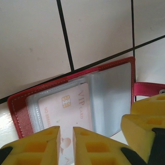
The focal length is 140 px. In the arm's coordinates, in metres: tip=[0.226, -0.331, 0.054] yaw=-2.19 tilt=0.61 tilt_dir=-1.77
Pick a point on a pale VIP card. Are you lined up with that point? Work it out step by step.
Pale VIP card: pixel (65, 106)
Spot straight below the gripper: (46, 114)
Gap right in the picture ≈ 0.021 m
Gap up in the picture ≈ 0.003 m
Picture right, in the arm's axes = (cos(yaw), sin(yaw)) = (cos(-2.19), sin(-2.19)) = (-0.580, -0.814)
Picture up, in the arm's axes = (-sin(yaw), cos(yaw)) = (0.814, -0.580)
Move = gap right * picture right + gap up * picture up = 0.021 * (-0.580, -0.814) + 0.003 * (0.814, -0.580) = (-0.010, -0.019) m
Target = tip + move = (0.226, -0.331) + (-0.010, -0.019) = (0.216, -0.350) m
Length of the move = sqrt((-0.010)^2 + (-0.019)^2) = 0.021 m
Lined up (within 0.02 m)? 0.021 >= 0.02, so no
